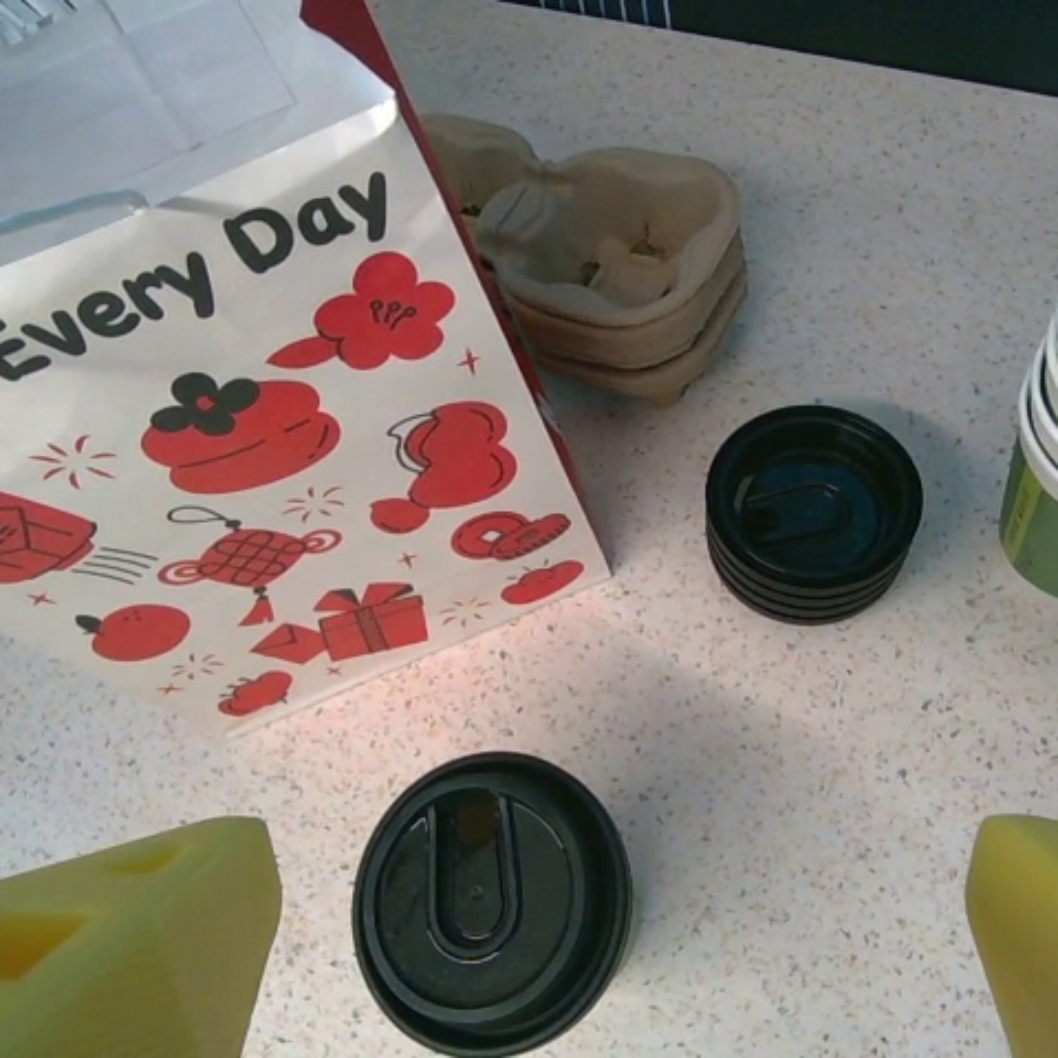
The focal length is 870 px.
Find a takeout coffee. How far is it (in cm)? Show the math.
Location: (490, 900)
Endpoints: (353, 904), (631, 904)
Size in the image = 631 - 353 = 278 px
True size ~ 8.6 cm
Depth = focal length * true size / size in the image = 870 * 8.6 / 278 = 26.9 cm
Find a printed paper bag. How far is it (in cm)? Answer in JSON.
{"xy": [232, 375], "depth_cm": 24.9}
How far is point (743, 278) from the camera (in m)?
0.425
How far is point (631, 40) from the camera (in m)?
0.615
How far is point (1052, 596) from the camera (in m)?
0.367
